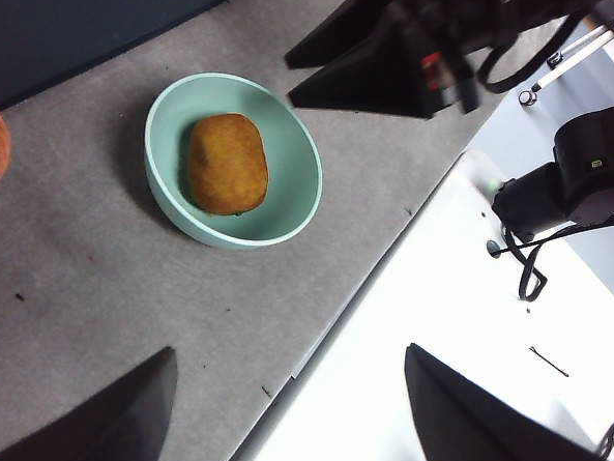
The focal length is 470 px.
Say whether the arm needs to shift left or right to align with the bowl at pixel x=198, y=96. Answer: From what I can see, left.
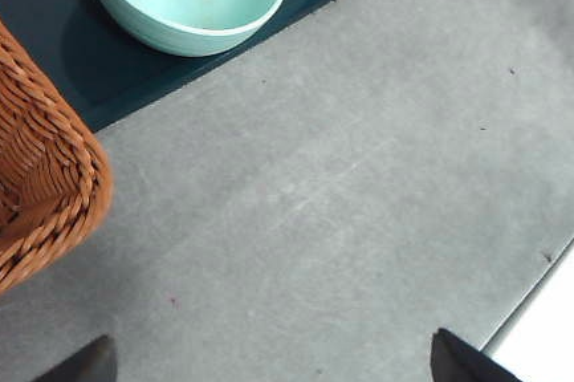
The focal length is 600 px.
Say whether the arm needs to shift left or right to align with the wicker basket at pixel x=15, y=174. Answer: From what I can see, left.
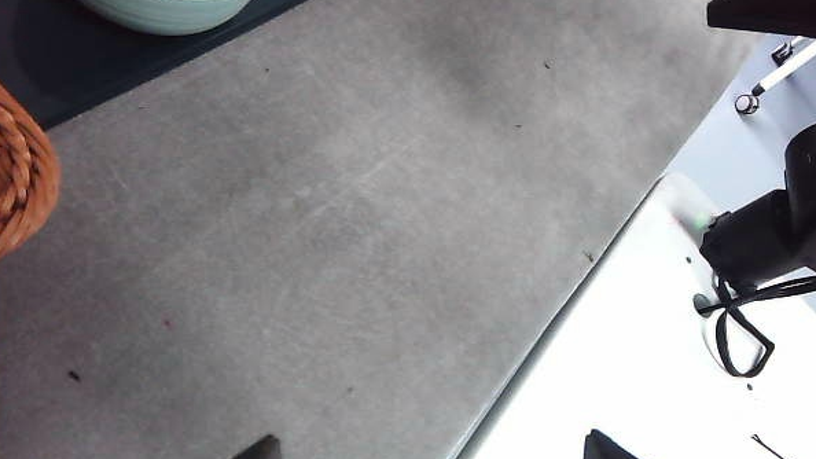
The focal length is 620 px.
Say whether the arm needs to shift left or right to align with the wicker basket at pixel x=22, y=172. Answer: From what I can see, left.
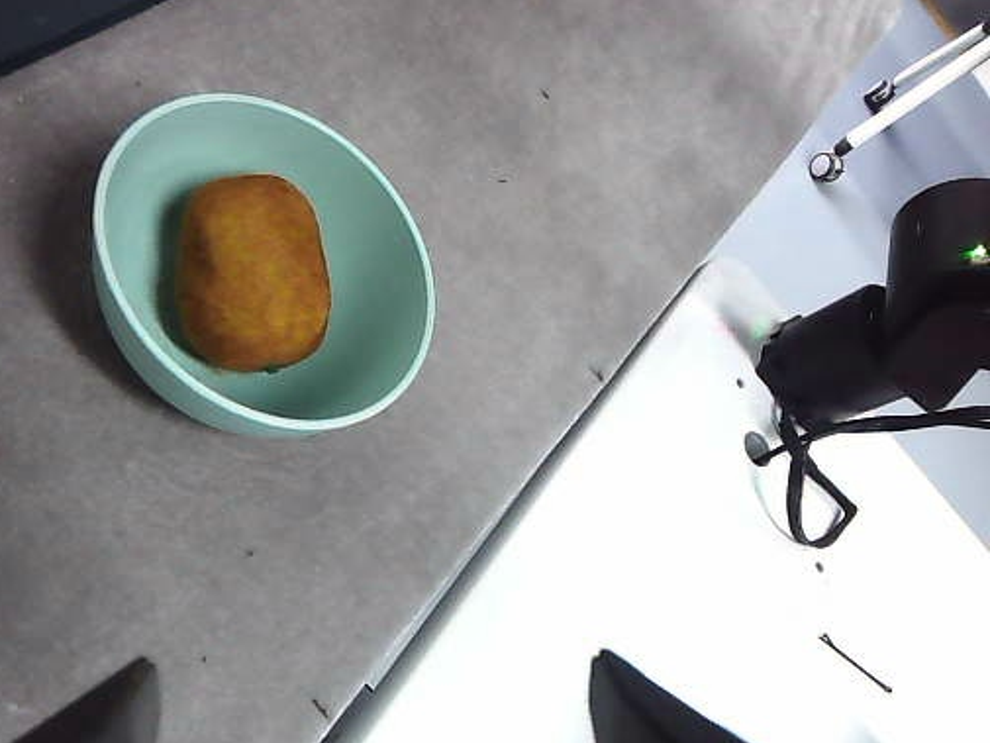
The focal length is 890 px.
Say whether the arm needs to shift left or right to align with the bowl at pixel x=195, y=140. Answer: From what I can see, left.
